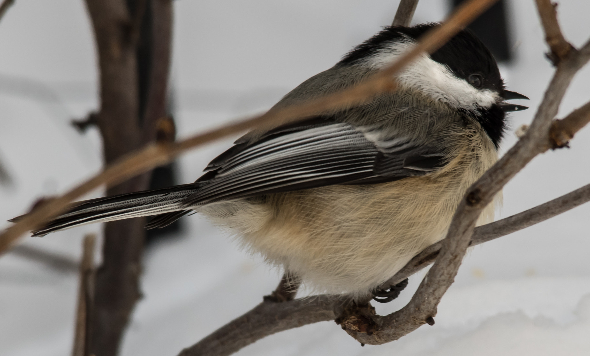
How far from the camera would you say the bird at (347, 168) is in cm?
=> 19.6 cm
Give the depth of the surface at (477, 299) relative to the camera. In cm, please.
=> 24.5 cm
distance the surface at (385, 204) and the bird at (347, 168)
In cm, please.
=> 1.2 cm
